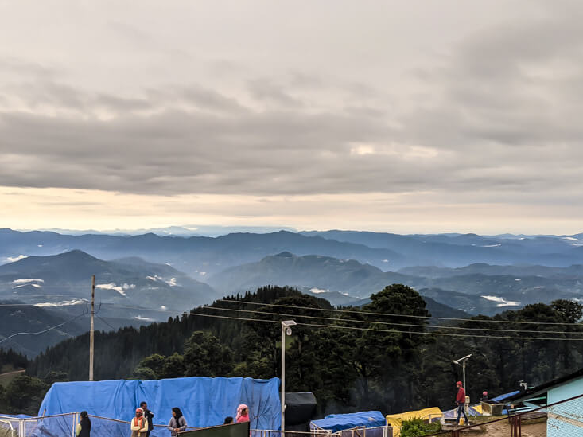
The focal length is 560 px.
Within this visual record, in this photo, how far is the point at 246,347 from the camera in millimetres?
62003

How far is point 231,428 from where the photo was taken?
11.7 metres

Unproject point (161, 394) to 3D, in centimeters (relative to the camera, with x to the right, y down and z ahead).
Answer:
(-539, 729, 2280)

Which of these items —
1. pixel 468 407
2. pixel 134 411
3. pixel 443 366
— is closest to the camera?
pixel 134 411

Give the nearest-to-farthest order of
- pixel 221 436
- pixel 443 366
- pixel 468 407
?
1. pixel 221 436
2. pixel 468 407
3. pixel 443 366

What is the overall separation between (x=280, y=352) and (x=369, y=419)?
2362cm

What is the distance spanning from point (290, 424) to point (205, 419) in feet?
31.9

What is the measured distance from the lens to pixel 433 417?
35276 millimetres

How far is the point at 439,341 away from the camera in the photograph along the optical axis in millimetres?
73509

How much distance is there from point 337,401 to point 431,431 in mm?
39072

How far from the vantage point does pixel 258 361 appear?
187 feet

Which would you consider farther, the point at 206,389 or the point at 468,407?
the point at 468,407

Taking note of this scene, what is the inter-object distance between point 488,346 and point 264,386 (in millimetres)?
57519

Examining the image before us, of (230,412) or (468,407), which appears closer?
(230,412)

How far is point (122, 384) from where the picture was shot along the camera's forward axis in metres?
22.3

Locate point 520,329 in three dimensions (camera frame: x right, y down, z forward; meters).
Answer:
(29.81, 14.59, 71.98)

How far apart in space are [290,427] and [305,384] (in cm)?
2504

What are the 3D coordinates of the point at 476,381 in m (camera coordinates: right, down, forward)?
(22.90, 20.32, 68.35)

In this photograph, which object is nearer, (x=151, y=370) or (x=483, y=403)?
(x=483, y=403)

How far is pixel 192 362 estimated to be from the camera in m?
63.1

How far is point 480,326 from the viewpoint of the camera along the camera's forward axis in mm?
74504

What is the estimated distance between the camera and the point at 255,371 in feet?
183

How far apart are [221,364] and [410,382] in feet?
77.8
